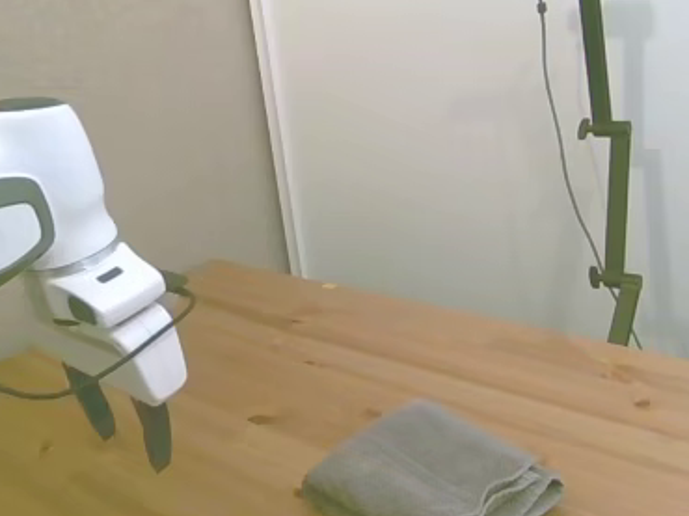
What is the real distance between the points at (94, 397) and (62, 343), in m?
0.07
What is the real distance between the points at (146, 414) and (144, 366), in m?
0.08
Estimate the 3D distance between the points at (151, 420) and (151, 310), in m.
0.12
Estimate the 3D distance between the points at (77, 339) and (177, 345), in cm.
10.7
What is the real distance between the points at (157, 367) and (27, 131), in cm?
21.2
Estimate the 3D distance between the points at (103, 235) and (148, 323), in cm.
8.3
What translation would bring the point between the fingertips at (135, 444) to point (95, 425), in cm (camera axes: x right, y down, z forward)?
-4.2, -1.3, 1.4
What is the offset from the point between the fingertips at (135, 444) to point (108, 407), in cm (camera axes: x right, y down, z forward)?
-3.1, -2.9, 2.2
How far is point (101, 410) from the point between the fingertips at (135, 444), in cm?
4.8
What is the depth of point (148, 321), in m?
0.59
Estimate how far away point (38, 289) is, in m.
0.60
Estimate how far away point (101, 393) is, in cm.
71.8
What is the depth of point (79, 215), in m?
0.59
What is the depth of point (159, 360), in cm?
59.2
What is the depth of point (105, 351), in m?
0.62
